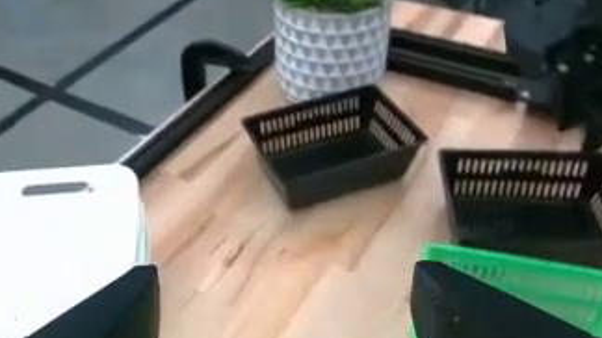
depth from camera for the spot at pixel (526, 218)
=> 59.2 centimetres
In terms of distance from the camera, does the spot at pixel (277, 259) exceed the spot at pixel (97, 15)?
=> no
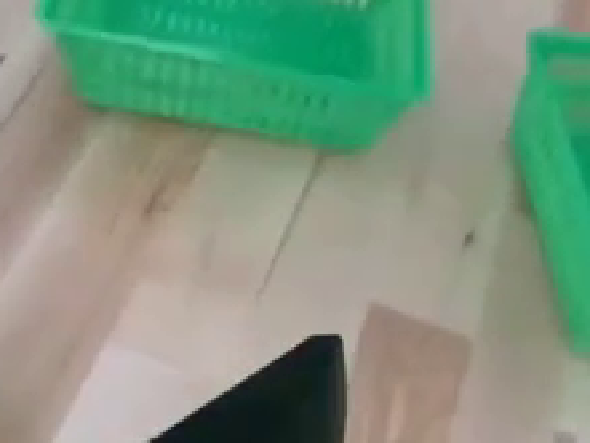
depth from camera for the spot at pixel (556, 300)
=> 37.7 centimetres
